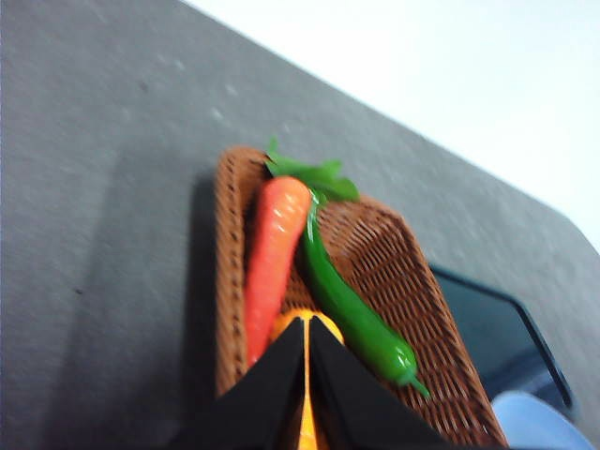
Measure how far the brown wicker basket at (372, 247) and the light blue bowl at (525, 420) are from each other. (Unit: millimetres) About 214 mm.
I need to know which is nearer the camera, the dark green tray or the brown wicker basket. The brown wicker basket.
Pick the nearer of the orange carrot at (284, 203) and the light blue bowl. The orange carrot is the nearer one.
